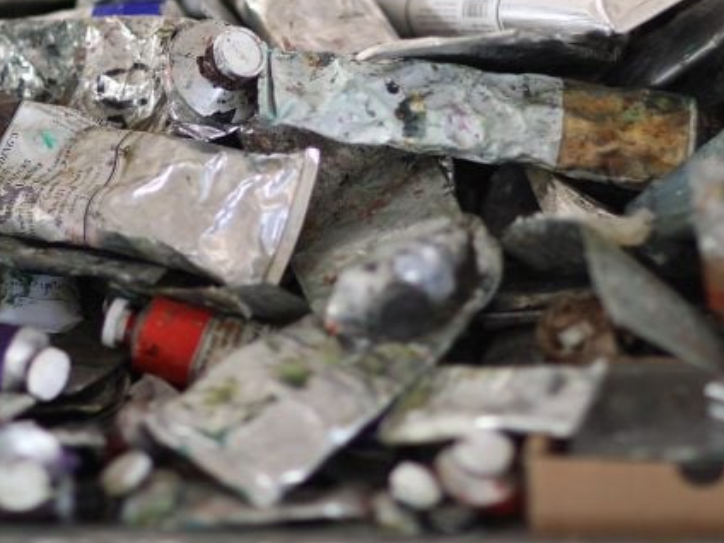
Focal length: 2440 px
**How long is the crumpled paint tube at (480, 115) in actual size?
(A) 48cm
(B) 16cm
(C) 9cm
(D) 27cm**
(B) 16cm

**distance from camera to the cardboard box?
(A) 122cm
(B) 74cm**
(B) 74cm

**Please determine how far apart the cardboard box at (704, 494) and the crumpled paint tube at (480, 115) are.
(A) 18cm
(B) 11cm
(C) 29cm**
(A) 18cm

**What's the z-distance of the crumpled paint tube at (480, 115) from the camera?
(A) 44cm
(B) 87cm
(C) 169cm
(D) 23cm**
(B) 87cm

